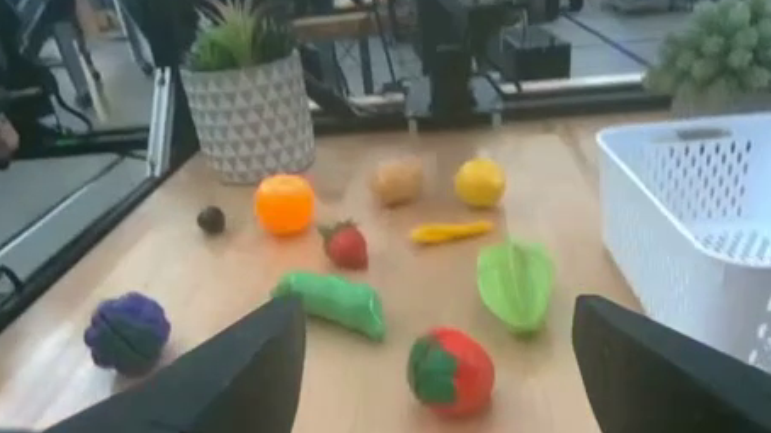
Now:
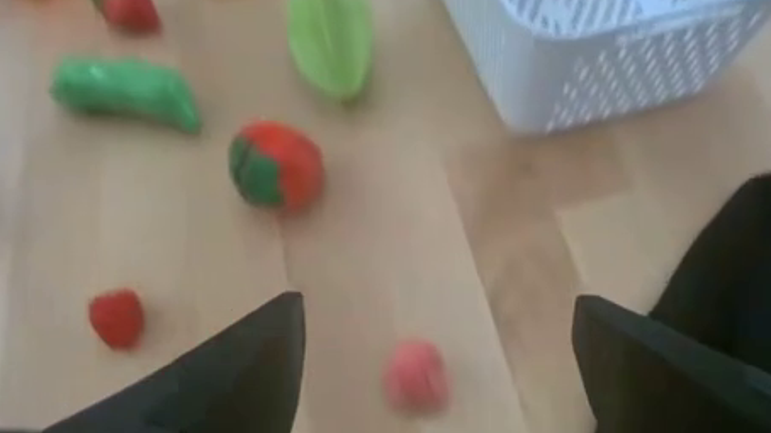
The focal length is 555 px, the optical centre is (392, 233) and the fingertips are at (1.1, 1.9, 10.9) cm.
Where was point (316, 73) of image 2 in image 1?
[498, 306]
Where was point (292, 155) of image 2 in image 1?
[470, 358]
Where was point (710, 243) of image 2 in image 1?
out of view
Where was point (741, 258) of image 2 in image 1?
out of view
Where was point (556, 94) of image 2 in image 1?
[751, 334]
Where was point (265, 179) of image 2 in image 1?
[442, 371]
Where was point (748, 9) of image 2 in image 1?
out of view
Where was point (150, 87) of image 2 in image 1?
[352, 294]
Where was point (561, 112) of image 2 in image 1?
[756, 362]
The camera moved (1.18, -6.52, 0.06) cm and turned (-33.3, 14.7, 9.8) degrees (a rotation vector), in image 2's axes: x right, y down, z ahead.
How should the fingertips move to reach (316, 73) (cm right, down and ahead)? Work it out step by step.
Match in image 1: (498, 306)
Lens distortion: small
With the camera's turn undone = (498, 306) rotated by (33.3, -14.7, -9.8) degrees = (336, -43)
Shift in y = -43 − 73 = -116 px
Pixels from centre = -43 − 233 = -276 px
Depth = (focal length × move down − pixels from centre × move ahead) ÷ shift = (555 × (-6.52) − (-276) × 0.06) ÷ (-116) = (-3618.6 − (-16.56)) ÷ (-116) = -3602.04 ÷ (-116) = 31.1 cm
Right of the camera = (x − centre x) × depth ÷ focal length = (316 − 392) × 31.1 ÷ 555 = -4.3 cm
Down from the camera = (y − centre y) × depth ÷ focal length = (73 − 233) × 31.1 ÷ 555 = -9.0 cm
Offset = (right, down, depth) − fingertips = (-4.3, -9.0, 31.1) − (1.1, 1.9, 10.9) = (-5.4, -10.9, 20.2) cm
Between the fingers? no
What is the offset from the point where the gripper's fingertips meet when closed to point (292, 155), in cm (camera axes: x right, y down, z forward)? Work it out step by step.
Match in image 1: (470, 358)
Lens distortion: small
With the camera's turn undone = (470, 358) rotated by (33.3, -14.7, -9.8) degrees = (315, 21)
Shift in y = 21 − 155 = -134 px
Pixels from centre = 21 − 233 = -212 px
Depth = (focal length × move down − pixels from centre × move ahead) ÷ shift = (555 × (-6.52) − (-212) × 0.06) ÷ (-134) = (-3618.6 − (-12.72)) ÷ (-134) = -3605.88 ÷ (-134) = 26.9 cm
Right of the camera = (x − centre x) × depth ÷ focal length = (292 − 392) × 26.9 ÷ 555 = -4.8 cm
Down from the camera = (y − centre y) × depth ÷ focal length = (155 − 233) × 26.9 ÷ 555 = -3.8 cm
Offset = (right, down, depth) − fingertips = (-4.8, -3.8, 26.9) − (1.1, 1.9, 10.9) = (-5.9, -5.7, 16.0) cm
Between the fingers? no
